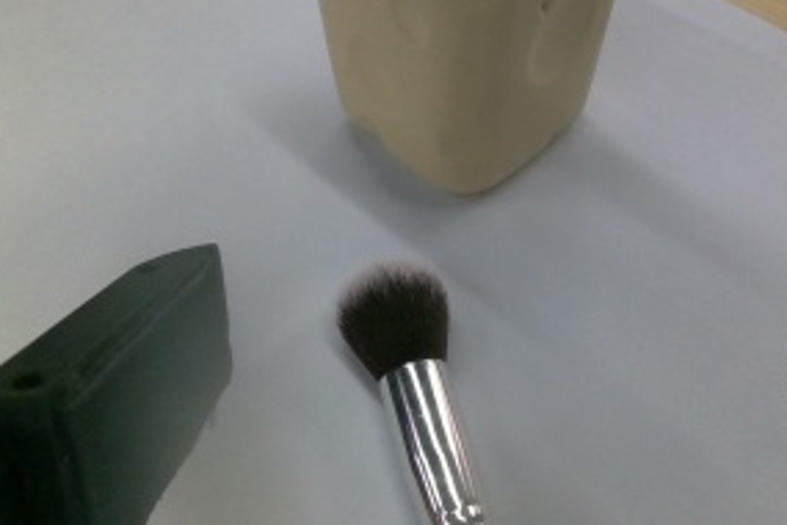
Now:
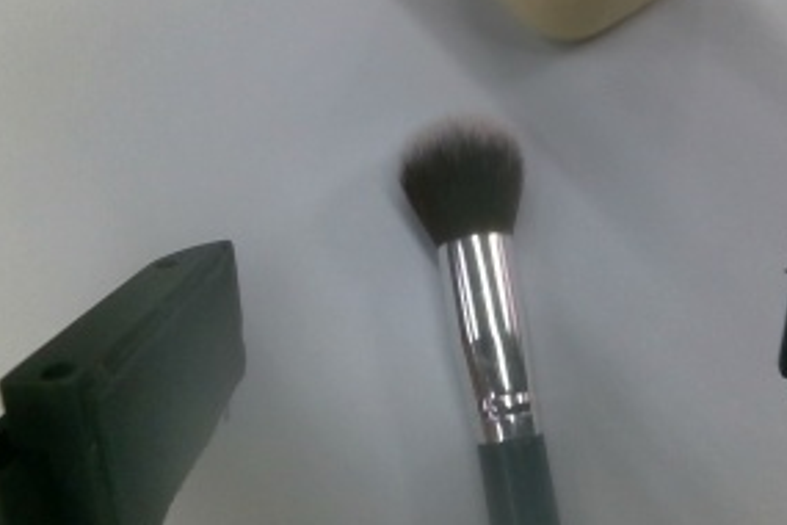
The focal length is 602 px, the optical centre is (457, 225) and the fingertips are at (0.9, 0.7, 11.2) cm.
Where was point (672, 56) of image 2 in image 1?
[560, 197]
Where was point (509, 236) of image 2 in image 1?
[442, 361]
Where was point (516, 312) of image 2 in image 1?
[457, 429]
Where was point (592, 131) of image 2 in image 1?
[503, 265]
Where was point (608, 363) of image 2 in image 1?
[552, 467]
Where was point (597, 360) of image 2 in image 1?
[541, 466]
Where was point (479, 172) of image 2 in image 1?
[407, 306]
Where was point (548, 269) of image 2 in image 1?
[481, 388]
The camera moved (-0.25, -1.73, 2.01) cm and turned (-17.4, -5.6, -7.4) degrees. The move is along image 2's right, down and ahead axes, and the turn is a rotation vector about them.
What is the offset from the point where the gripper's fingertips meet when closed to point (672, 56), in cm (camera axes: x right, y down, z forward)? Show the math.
Match in image 1: (560, 197)
Lens distortion: small
With the camera's turn undone = (560, 197) rotated by (17.4, 5.6, 7.4) degrees = (646, 22)
Shift in y = 22 - 56 = -34 px
Pixels from centre = 22 - 225 = -203 px
Depth = (focal length * move down - pixels from centre * move ahead) / shift = (602 * (-1.73) - (-203) * 2.01) / (-34) = (-1041.46 - (-408.03)) / (-34) = -633.43 / (-34) = 18.6 cm
Right of the camera = (x - centre x) * depth / focal length = (672 - 457) * 18.6 / 602 = 6.6 cm
Down from the camera = (y - centre y) * depth / focal length = (56 - 225) * 18.6 / 602 = -5.2 cm
From the fingertips = (right, down, depth) - fingertips = (6.6, -5.2, 18.6) - (0.9, 0.7, 11.2) = (5.7, -5.9, 7.4) cm
Would the fingertips close on that exact spot? no
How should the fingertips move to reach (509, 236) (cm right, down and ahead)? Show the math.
Match in image 1: (442, 361)
Lens distortion: small
With the camera's turn undone = (442, 361) rotated by (17.4, 5.6, 7.4) degrees = (496, 177)
Shift in y = 177 - 236 = -59 px
Pixels from centre = 177 - 225 = -48 px
Depth = (focal length * move down - pixels from centre * move ahead) / shift = (602 * (-1.73) - (-48) * 2.01) / (-59) = (-1041.46 - (-96.48)) / (-59) = -944.98 / (-59) = 16.0 cm
Right of the camera = (x - centre x) * depth / focal length = (509 - 457) * 16.0 / 602 = 1.4 cm
Down from the camera = (y - centre y) * depth / focal length = (236 - 225) * 16.0 / 602 = 0.3 cm
From the fingertips = (right, down, depth) - fingertips = (1.4, 0.3, 16.0) - (0.9, 0.7, 11.2) = (0.5, -0.4, 4.8) cm
Would the fingertips close on that exact spot? no
